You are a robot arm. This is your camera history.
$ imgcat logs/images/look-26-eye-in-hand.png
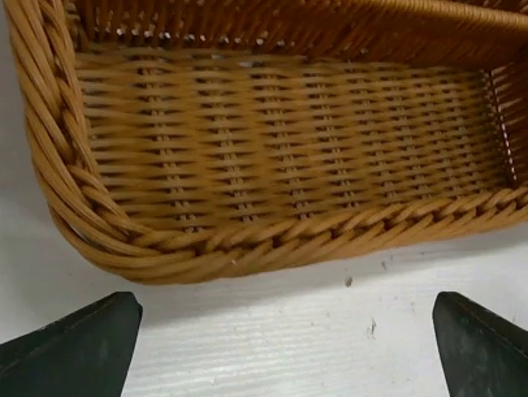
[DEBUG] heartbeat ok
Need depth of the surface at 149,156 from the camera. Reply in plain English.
The distance between the lens and the surface at 149,156 is 21.1 cm.

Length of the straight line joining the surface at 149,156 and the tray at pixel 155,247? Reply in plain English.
Between the surface at 149,156 and the tray at pixel 155,247, the distance is 7.0 cm.

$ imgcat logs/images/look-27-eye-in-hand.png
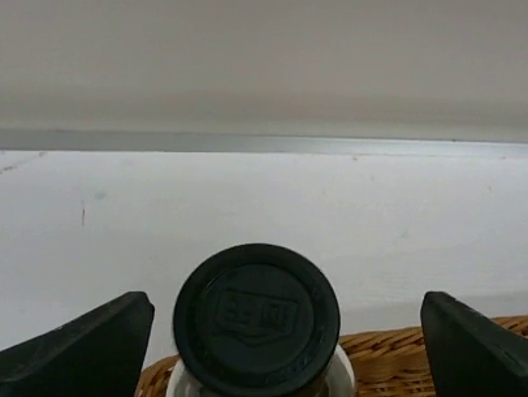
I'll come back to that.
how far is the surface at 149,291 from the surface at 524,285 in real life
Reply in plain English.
The actual distance between the surface at 524,285 and the surface at 149,291 is close to 28.4 cm.

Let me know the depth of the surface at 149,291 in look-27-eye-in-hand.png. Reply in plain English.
Measured from the camera, the surface at 149,291 in look-27-eye-in-hand.png is 37.4 cm away.

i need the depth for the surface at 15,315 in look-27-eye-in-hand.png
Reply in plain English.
In camera coordinates, the surface at 15,315 in look-27-eye-in-hand.png has a depth of 36.6 cm.

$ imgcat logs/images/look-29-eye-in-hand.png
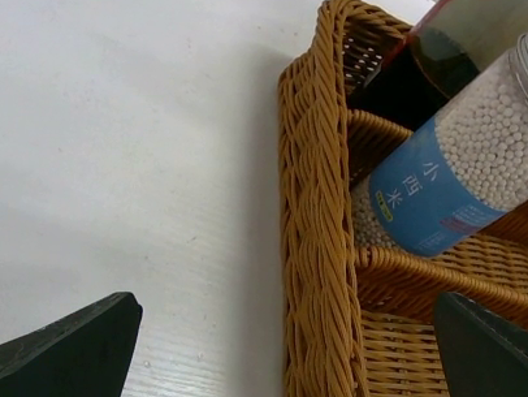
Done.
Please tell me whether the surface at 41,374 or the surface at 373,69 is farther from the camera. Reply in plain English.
Comparing the surface at 373,69 and the surface at 41,374, the more distant object is the surface at 373,69.

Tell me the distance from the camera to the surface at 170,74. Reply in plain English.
The estimated depth of the surface at 170,74 from the camera is 31.2 cm.

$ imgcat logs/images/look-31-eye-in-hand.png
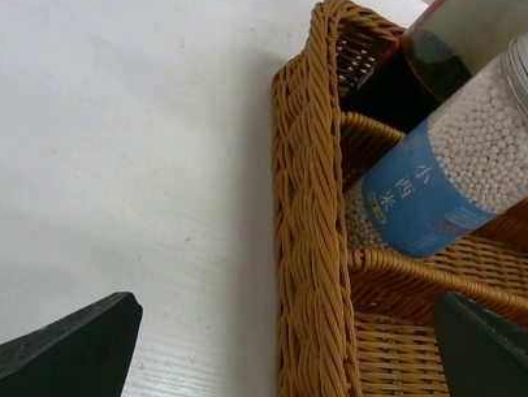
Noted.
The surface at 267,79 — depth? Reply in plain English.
Along the camera's viewing axis, the surface at 267,79 is 35.4 cm out.

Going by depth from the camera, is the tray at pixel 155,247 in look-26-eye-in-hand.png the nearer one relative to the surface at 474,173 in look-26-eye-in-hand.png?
Yes.

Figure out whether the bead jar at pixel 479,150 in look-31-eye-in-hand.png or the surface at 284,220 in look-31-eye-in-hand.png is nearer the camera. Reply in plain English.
Depth-wise, of the surface at 284,220 in look-31-eye-in-hand.png and the bead jar at pixel 479,150 in look-31-eye-in-hand.png, the nearer is the bead jar at pixel 479,150 in look-31-eye-in-hand.png.

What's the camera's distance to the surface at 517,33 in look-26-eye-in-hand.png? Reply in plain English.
From the lens, the surface at 517,33 in look-26-eye-in-hand.png is about 27.1 cm away.

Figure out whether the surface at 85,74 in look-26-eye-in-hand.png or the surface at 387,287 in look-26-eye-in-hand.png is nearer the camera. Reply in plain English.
Between the surface at 387,287 in look-26-eye-in-hand.png and the surface at 85,74 in look-26-eye-in-hand.png, the lens is nearest to the surface at 85,74 in look-26-eye-in-hand.png.

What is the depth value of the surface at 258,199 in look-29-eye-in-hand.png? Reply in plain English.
The distance from the camera to the surface at 258,199 in look-29-eye-in-hand.png is 29.4 cm.

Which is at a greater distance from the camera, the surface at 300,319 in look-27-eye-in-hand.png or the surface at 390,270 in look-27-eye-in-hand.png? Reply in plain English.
Between the surface at 300,319 in look-27-eye-in-hand.png and the surface at 390,270 in look-27-eye-in-hand.png, the greater distance from the camera belongs to the surface at 390,270 in look-27-eye-in-hand.png.

